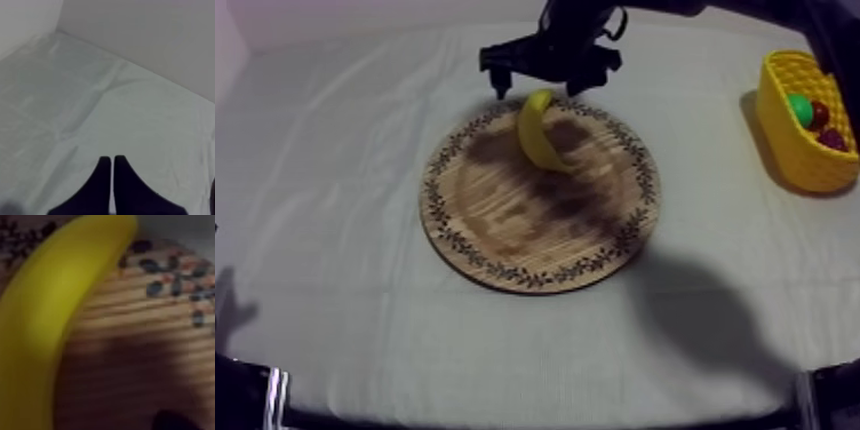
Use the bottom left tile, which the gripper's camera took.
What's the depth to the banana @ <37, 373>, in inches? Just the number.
7.4
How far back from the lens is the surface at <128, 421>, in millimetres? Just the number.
221
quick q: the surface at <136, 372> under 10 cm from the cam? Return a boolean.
false
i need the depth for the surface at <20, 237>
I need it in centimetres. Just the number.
21.6
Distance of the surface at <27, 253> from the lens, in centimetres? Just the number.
21.7
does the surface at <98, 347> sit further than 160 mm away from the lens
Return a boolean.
true
